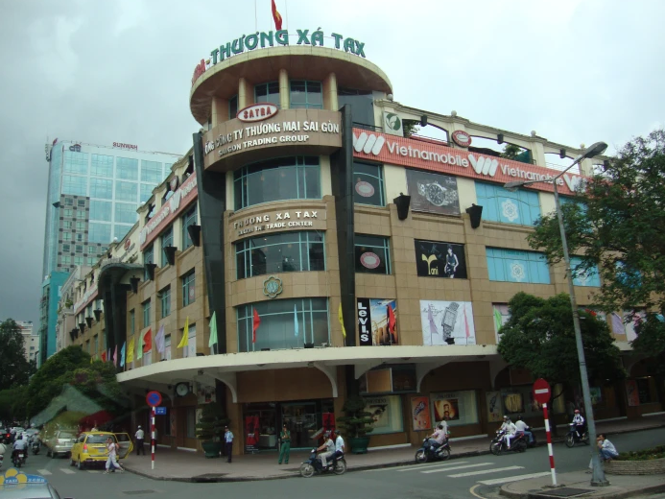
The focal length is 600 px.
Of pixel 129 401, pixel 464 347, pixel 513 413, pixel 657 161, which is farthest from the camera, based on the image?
pixel 129 401

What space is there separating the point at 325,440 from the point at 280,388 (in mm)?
7819

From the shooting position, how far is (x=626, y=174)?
69.8 ft

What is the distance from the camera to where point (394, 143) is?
1307 inches

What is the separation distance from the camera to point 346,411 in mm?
28003

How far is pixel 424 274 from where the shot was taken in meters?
32.4

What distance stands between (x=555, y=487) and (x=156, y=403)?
1609cm

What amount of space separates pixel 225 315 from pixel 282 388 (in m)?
4.85

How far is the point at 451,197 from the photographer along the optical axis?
34.7m

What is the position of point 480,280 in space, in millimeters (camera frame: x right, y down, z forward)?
(8383, 1766, 34088)

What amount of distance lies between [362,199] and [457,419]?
43.0 ft

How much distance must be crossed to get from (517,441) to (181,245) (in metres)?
24.2

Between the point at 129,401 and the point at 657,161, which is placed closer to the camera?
the point at 657,161

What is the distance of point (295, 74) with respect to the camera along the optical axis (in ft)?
110

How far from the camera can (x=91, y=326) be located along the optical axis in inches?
2621

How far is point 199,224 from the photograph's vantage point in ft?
118

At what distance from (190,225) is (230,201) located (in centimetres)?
496

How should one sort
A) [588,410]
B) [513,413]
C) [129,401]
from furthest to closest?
[129,401] → [513,413] → [588,410]

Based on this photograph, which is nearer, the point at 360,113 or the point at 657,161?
the point at 657,161

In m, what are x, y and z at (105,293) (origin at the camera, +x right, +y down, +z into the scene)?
(-20.55, 3.94, 54.12)

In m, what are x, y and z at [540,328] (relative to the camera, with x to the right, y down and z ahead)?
(9.99, 3.80, 28.86)

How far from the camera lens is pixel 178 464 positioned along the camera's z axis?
1096 inches

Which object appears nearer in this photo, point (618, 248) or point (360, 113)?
point (618, 248)
